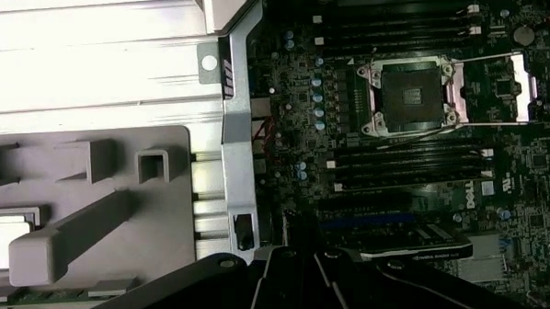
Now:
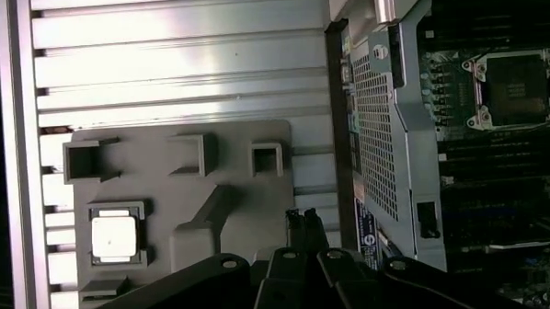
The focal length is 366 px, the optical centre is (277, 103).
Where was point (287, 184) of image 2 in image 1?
[185, 190]
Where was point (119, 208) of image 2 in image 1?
[14, 214]
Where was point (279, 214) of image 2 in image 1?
[177, 220]
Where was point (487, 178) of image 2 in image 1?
[382, 185]
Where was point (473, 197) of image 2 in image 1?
[368, 204]
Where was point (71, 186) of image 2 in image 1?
out of view
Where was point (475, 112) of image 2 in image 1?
[369, 119]
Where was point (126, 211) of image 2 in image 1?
[22, 217]
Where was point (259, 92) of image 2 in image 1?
[159, 98]
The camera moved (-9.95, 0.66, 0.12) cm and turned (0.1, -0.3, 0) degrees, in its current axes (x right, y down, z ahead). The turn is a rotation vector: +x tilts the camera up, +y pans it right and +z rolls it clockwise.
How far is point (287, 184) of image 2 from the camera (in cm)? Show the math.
In image 1: (185, 190)
Lens distortion: small
Without the rotation = (185, 190) rotated by (-0.1, 0.3, 0) degrees = (187, 191)
Disparity in x = 187 - 287 = -100 px
Pixels from centre = 187 - 277 = -90 px
Depth = (focal length · move right - pixels from centre · move ahead) / disparity = (366 · (-9.95) - (-90) · 0.12) / (-100) = (-3641.7 - (-10.8)) / (-100) = -3630.9 / (-100) = 36.3 cm
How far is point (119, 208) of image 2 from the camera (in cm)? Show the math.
In image 1: (14, 214)
Lens distortion: small
Without the rotation = (14, 214) rotated by (-0.1, 0.3, 0) degrees = (17, 214)
Disparity in x = 17 - 119 = -102 px
Pixels from centre = 17 - 277 = -260 px
Depth = (focal length · move right - pixels from centre · move ahead) / disparity = (366 · (-9.95) - (-260) · 0.12) / (-102) = (-3641.7 - (-31.2)) / (-102) = -3610.5 / (-102) = 35.4 cm
